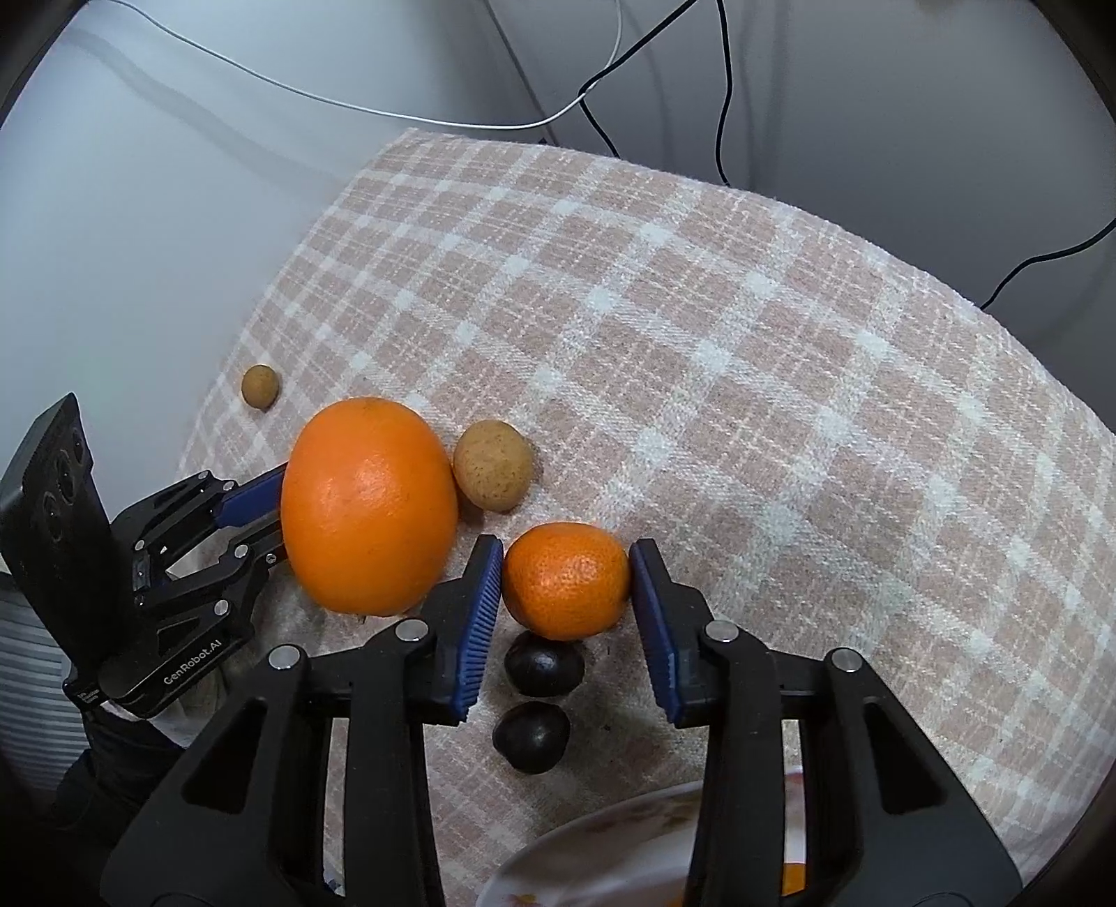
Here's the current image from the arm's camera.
The width of the larger brown fruit is 26 mm.
Of the mandarin and the larger brown fruit, the camera is closer to the mandarin.
The range from the camera to the large orange is 114 mm.
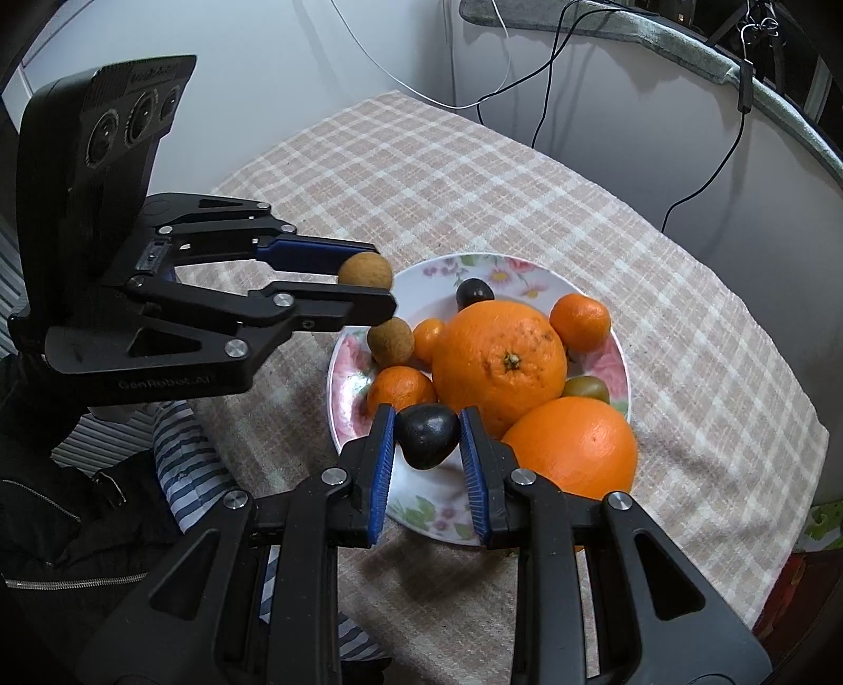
The width of the dark plum-like fruit located at (427, 434) is 23 mm.
Of the floral plate and the checked tablecloth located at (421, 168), the camera is closer to the floral plate.
The range from the camera to the brown round fruit located at (388, 343) is 182 mm.
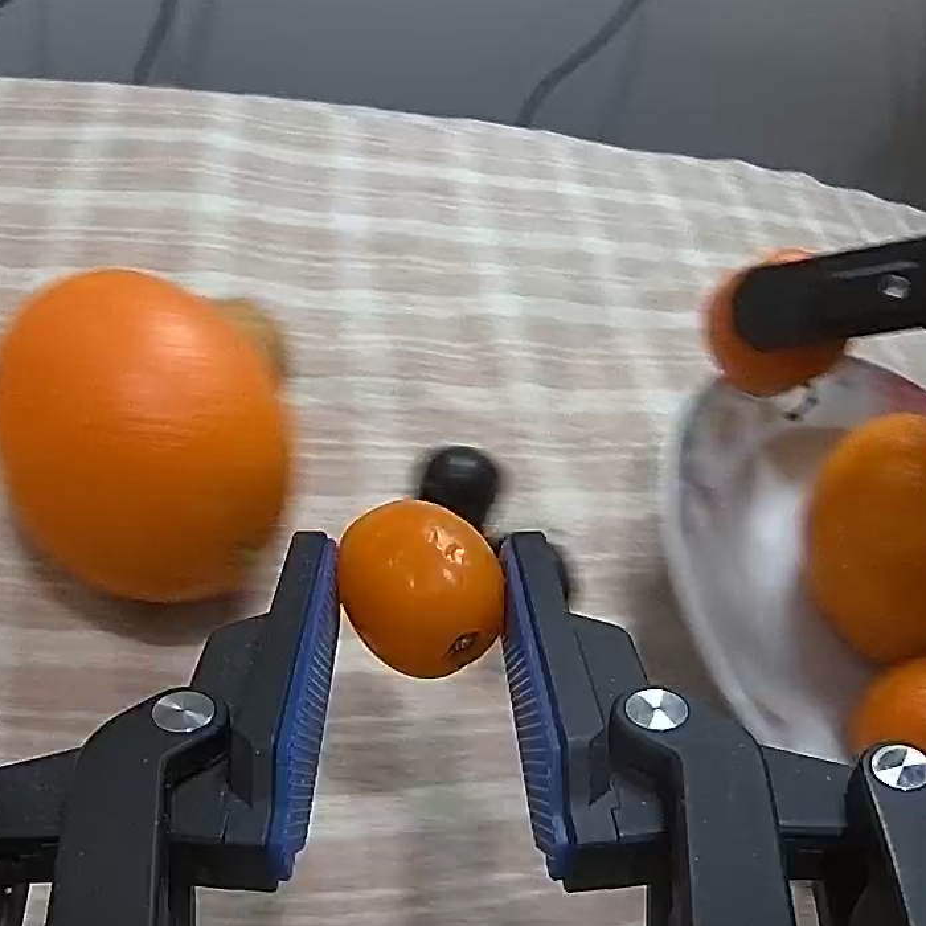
The width of the small orange kumquat is 23 mm.
Of the plate and the small orange kumquat, the camera is closer to the small orange kumquat.
The range from the camera to the large orange is 143 mm.
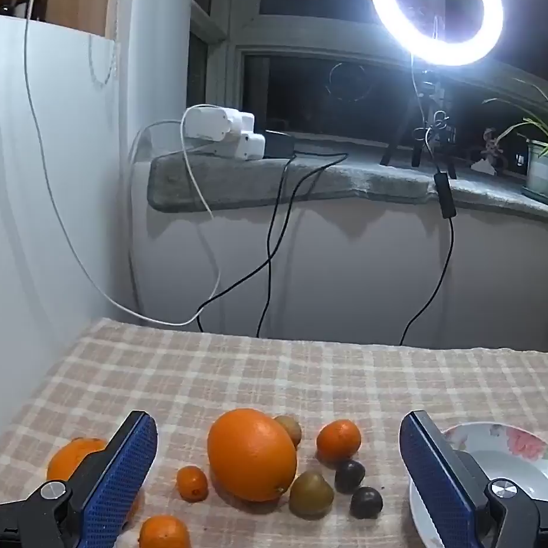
The width of the large orange is 66 mm.
Of the mandarin and the tiny kumquat, the camera is closer to the mandarin.
The range from the camera to the green-brown kiwi is 242 mm.
